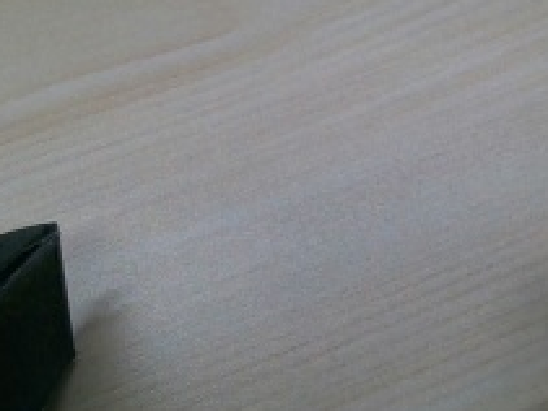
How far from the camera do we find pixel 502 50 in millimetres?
126

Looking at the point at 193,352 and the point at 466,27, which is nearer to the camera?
the point at 193,352

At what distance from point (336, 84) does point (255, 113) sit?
1.9 centimetres

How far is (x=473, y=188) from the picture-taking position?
0.11m

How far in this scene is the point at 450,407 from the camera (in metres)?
0.10

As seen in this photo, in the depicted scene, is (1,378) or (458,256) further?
(458,256)

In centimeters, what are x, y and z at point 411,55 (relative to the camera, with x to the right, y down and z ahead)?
(3.1, -3.3, 12.6)

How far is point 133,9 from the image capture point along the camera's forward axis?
0.445 feet

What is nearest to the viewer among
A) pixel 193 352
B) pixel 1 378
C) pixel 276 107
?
pixel 1 378

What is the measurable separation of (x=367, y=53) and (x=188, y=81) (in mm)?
40

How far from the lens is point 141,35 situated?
132 millimetres

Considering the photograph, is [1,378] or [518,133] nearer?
[1,378]

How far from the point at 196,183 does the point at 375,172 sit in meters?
0.04

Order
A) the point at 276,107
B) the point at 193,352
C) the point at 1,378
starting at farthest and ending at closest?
the point at 276,107 > the point at 193,352 > the point at 1,378

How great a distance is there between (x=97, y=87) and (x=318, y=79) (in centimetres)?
4.9

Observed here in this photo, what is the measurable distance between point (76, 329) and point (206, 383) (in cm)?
2.6

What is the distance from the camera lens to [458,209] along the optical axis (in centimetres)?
10.9

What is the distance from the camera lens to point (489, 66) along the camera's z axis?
12.4 cm

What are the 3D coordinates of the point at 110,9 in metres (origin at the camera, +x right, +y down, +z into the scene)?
(-0.039, -0.047, 0.136)

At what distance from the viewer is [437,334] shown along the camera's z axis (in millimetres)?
100

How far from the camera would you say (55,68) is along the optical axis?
0.423ft

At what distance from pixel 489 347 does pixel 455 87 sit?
0.183 ft

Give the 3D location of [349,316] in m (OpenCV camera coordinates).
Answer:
(0.014, 0.020, 0.102)
